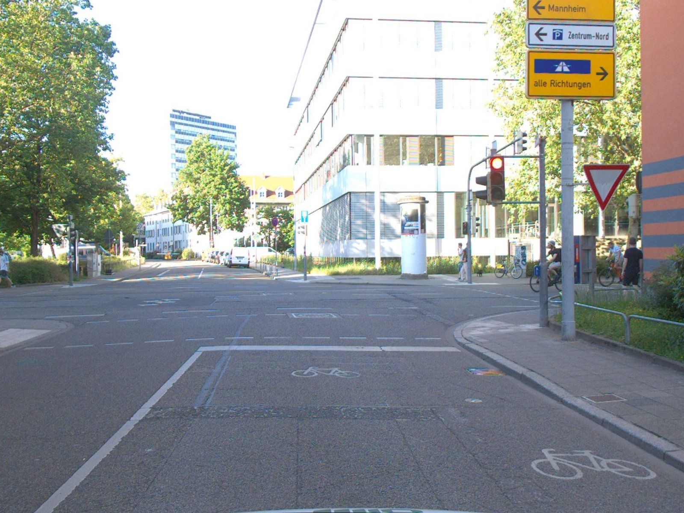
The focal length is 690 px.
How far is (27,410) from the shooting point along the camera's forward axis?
7.13 metres

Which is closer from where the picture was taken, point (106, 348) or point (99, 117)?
point (106, 348)

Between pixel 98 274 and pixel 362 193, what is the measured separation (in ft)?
60.6

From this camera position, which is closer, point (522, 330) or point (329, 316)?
point (522, 330)

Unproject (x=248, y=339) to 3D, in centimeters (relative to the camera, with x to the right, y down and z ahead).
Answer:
(-166, 140, 1224)

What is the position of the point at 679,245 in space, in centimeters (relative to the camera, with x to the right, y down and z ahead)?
(479, -15, 986)

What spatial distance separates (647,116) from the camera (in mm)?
17208

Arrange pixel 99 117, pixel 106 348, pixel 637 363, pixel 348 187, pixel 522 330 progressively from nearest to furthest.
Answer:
pixel 637 363, pixel 106 348, pixel 522 330, pixel 99 117, pixel 348 187

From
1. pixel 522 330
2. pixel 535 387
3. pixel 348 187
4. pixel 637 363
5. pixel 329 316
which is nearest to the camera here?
pixel 535 387

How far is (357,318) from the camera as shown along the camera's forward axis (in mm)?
15836

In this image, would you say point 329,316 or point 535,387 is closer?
point 535,387

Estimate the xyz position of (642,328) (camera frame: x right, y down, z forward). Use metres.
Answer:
(4.55, 1.05, 10.51)

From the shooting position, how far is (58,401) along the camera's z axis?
24.7 feet

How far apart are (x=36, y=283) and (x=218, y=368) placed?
2936 centimetres

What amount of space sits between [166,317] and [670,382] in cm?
1197

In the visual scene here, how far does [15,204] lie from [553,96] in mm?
41790

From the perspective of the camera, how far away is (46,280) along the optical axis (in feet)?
117

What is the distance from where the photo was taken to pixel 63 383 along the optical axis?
8.64 meters

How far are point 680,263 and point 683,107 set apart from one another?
24.8 feet

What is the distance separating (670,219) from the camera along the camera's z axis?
16.4m

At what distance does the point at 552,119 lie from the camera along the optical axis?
3314 cm

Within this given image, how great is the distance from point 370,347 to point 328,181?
4857 cm

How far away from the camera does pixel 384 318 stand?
15.9m
